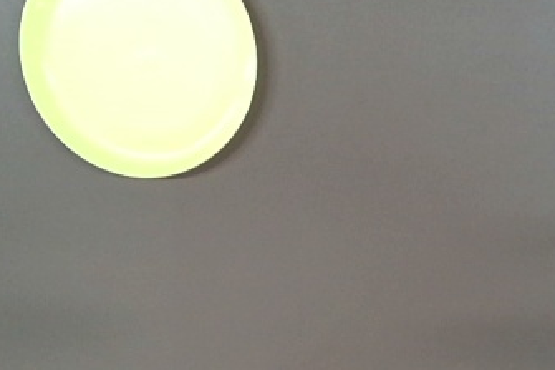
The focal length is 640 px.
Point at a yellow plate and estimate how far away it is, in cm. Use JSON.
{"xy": [138, 52], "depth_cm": 51.0}
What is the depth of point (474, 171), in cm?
54.2
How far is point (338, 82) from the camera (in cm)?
52.0
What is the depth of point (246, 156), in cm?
54.0
